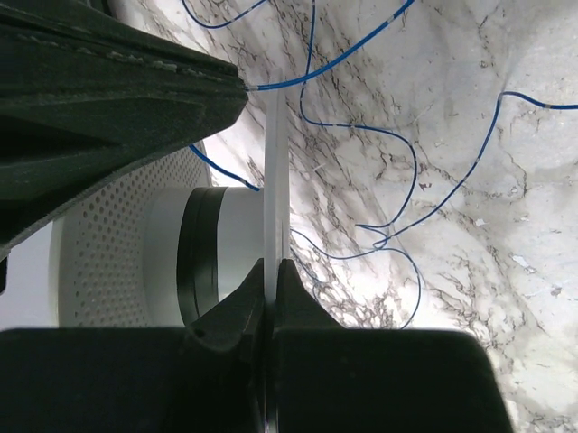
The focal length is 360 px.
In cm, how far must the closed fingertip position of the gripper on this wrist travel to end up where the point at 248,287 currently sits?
4.2

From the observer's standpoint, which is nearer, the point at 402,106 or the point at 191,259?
the point at 191,259

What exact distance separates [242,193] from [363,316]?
32.7cm

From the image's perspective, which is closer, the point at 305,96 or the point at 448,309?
the point at 305,96

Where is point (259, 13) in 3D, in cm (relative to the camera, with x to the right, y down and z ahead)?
(-2.1, -13.8, 23.3)

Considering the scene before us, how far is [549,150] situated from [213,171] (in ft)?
1.033

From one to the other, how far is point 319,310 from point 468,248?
0.740 feet

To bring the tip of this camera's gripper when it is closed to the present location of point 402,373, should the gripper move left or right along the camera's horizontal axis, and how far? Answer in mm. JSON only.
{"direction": "right", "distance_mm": 16}

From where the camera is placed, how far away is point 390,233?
31.1 centimetres

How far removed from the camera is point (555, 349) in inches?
11.61

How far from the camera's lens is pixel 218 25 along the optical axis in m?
0.259

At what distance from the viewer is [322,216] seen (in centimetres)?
35.0

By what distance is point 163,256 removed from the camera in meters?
0.157

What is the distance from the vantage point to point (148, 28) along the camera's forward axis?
0.302m

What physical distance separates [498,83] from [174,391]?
211 mm

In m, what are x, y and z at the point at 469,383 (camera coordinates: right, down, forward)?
(0.015, 0.014, 0.030)

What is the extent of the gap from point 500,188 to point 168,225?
20.1 centimetres

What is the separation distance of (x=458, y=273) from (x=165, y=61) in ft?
0.940

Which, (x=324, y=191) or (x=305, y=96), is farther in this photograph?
(x=324, y=191)

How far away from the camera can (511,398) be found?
38.6 cm

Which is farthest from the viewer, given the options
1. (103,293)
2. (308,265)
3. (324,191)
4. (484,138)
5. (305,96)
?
(308,265)

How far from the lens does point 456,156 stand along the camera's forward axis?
0.225 meters

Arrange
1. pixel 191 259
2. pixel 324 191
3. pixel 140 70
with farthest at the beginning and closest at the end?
pixel 324 191 → pixel 191 259 → pixel 140 70

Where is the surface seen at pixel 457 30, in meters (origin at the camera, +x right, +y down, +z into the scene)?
(0.084, -0.097, 0.177)

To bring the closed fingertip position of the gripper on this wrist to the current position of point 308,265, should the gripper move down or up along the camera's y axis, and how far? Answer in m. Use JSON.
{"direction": "down", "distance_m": 0.036}

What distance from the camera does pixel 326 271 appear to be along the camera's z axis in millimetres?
420

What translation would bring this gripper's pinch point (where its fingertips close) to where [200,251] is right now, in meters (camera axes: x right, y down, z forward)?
(-0.034, -0.005, 0.008)
